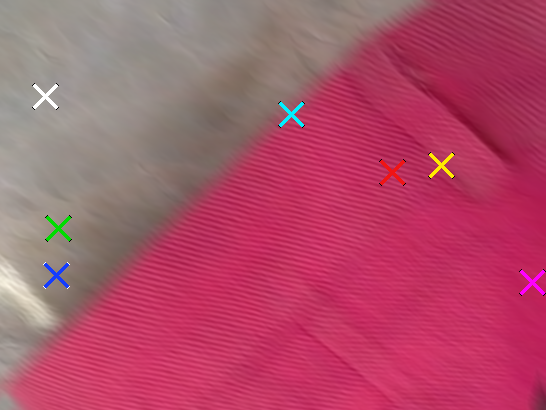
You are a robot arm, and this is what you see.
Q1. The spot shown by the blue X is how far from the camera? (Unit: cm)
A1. 18.2

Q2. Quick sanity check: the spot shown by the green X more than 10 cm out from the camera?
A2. Yes.

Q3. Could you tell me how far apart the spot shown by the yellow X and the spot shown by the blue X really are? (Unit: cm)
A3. 11.1

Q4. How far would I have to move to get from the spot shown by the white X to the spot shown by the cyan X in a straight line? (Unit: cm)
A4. 6.9

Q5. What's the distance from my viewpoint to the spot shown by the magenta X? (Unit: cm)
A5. 17.7

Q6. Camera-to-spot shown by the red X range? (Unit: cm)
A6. 17.3

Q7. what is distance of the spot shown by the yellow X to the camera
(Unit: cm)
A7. 17.2

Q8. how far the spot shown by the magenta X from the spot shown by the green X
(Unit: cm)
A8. 13.1

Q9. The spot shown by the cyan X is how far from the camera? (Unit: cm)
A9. 17.2

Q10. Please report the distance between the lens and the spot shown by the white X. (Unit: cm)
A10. 17.7

